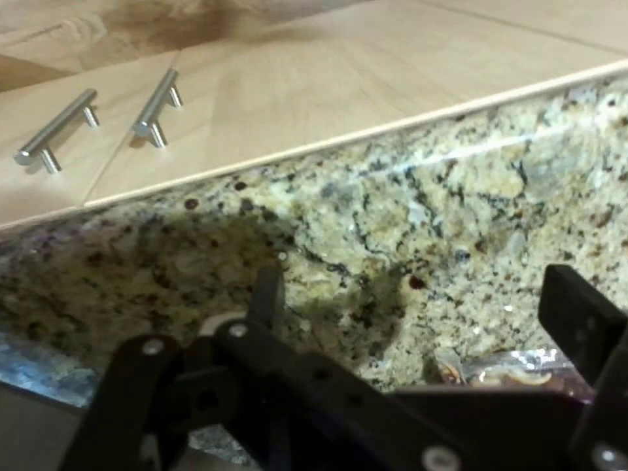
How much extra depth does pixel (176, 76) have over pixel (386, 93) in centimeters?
27.0 centimeters

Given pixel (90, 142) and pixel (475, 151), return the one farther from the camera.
pixel (90, 142)

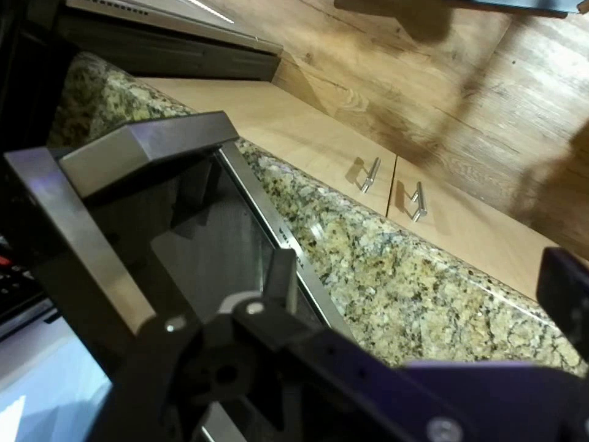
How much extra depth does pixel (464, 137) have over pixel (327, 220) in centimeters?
75.4 centimeters

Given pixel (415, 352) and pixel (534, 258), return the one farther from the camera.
pixel (534, 258)

